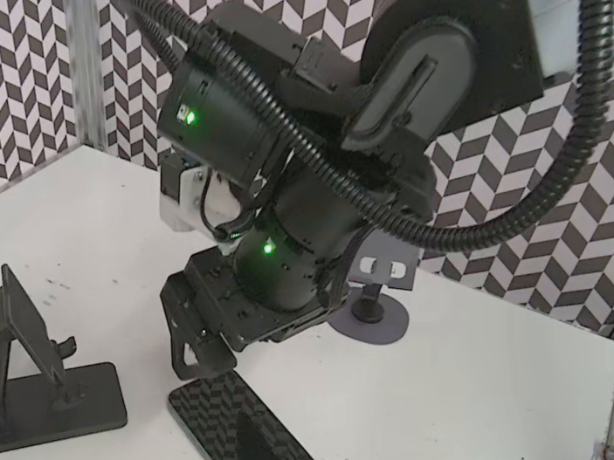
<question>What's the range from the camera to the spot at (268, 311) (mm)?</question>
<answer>362</answer>
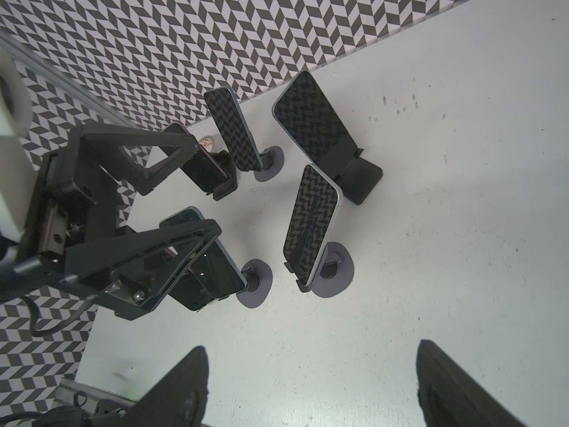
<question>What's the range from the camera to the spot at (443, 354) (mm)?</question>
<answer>73</answer>
